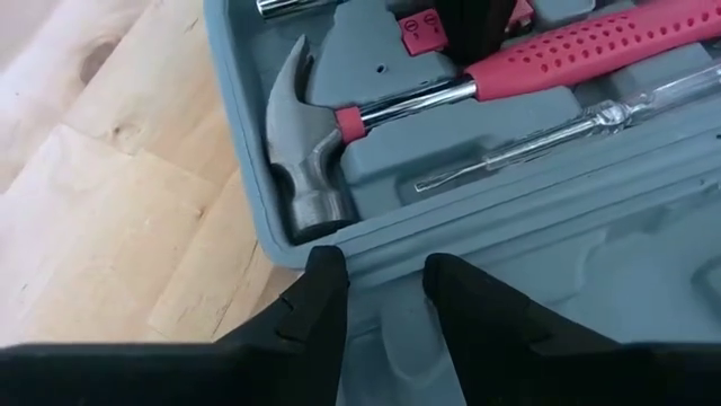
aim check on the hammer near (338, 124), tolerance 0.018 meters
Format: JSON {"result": false}
